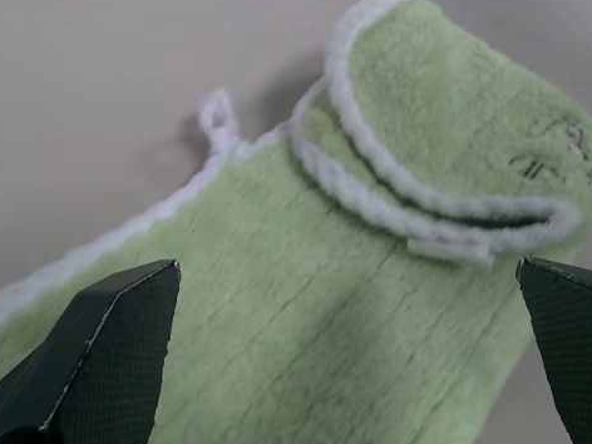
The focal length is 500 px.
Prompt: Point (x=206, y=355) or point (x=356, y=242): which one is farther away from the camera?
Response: point (x=356, y=242)

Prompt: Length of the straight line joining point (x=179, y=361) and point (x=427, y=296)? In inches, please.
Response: 2.9

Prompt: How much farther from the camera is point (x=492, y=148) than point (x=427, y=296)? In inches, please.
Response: 1.0

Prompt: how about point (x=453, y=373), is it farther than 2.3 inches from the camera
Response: Yes

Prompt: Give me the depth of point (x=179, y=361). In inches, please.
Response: 5.0

